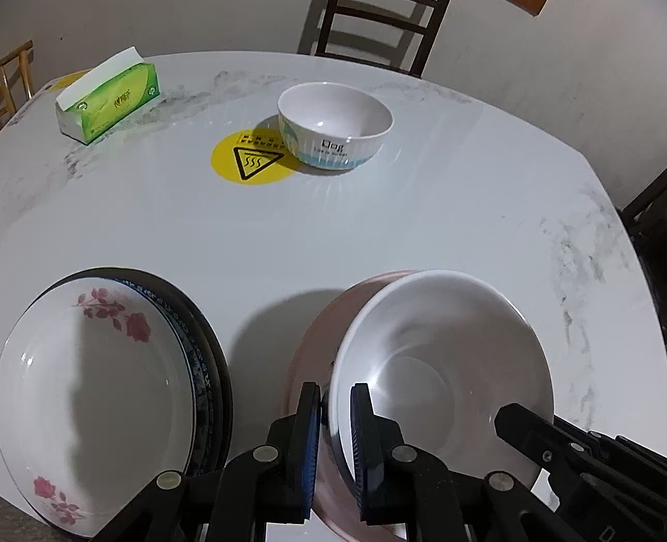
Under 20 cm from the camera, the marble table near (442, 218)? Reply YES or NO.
NO
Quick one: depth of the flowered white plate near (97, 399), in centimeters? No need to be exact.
It's 16 cm away.
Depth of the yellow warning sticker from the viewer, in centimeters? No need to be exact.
The yellow warning sticker sits about 31 cm away.
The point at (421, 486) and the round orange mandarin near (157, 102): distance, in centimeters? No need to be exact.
This photo doesn't show any round orange mandarin.
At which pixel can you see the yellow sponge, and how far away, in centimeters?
No yellow sponge in view, so I can't say.
